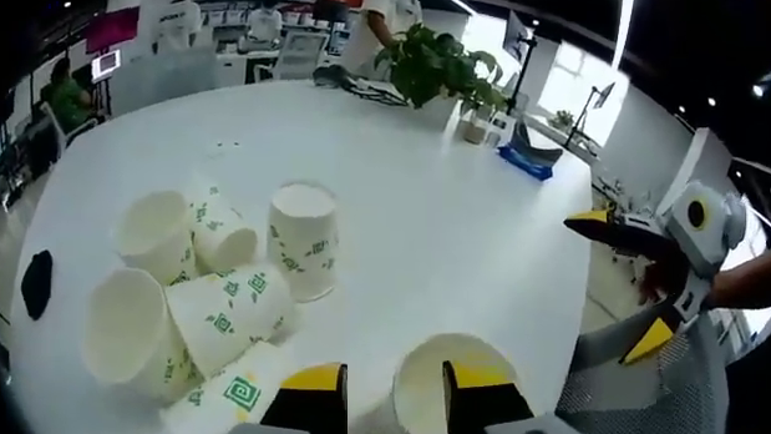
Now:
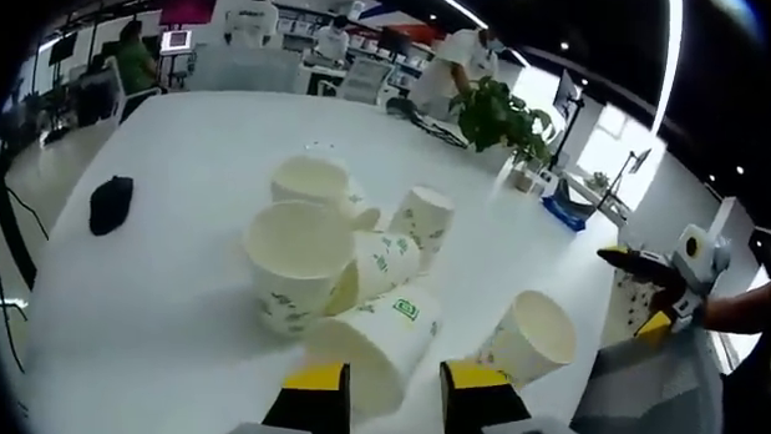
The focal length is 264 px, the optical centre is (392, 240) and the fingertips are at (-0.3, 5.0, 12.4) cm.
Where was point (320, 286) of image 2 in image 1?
[147, 377]
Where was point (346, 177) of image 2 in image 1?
[191, 205]
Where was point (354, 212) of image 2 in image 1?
[214, 243]
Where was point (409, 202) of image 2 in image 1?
[272, 217]
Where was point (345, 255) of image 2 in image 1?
[151, 338]
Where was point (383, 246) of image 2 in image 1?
[224, 297]
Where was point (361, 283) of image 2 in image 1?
[196, 358]
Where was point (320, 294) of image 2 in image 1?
[154, 383]
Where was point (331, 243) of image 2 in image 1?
[144, 323]
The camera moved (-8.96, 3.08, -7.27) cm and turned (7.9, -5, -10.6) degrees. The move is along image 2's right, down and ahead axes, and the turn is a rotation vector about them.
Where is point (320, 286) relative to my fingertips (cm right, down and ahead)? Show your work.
Match in image 1: (147, 377)
Lens distortion: too large to triangulate
Depth by eye ≈ 14.5 cm
Right of the camera ≈ -4.1 cm
Down from the camera ≈ 2.6 cm
Offset = (right, down, depth) - fingertips = (-4.1, 2.6, 14.5) - (-0.3, 5.0, 12.4) = (-3.8, -2.4, 2.1) cm
Between the fingers? no
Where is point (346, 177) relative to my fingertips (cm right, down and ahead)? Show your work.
Match in image 1: (191, 205)
Lens distortion: too large to triangulate
Depth by eye ≈ 24.2 cm
Right of the camera ≈ -4.3 cm
Down from the camera ≈ -5.9 cm
Offset = (right, down, depth) - fingertips = (-4.3, -5.9, 24.2) - (-0.3, 5.0, 12.4) = (-4.0, -10.9, 11.8) cm
Between the fingers? no
